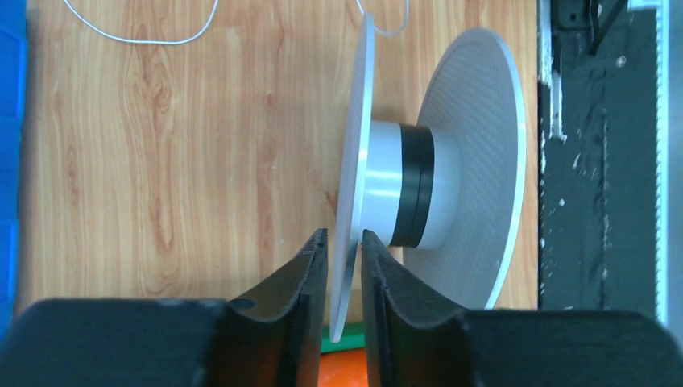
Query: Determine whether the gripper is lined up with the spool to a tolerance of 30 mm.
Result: No.
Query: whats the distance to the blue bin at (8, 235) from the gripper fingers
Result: 313 mm.
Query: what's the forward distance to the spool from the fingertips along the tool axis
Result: 50 mm.
